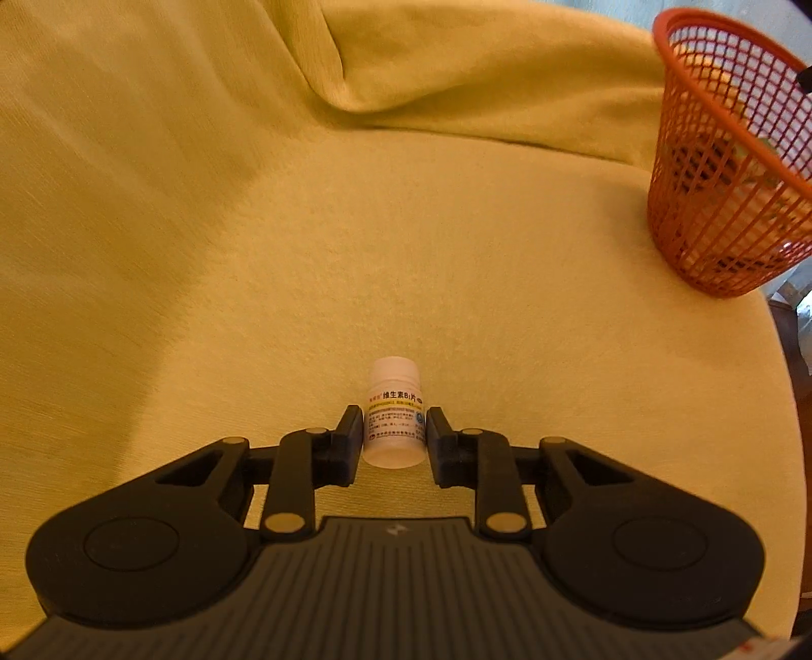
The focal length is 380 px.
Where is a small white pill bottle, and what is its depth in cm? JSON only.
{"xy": [394, 406], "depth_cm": 13.7}
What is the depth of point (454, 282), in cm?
21.7
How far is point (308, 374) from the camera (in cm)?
18.7
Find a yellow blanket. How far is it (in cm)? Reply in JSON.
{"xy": [356, 229], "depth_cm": 24.9}
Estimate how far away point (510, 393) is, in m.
0.176
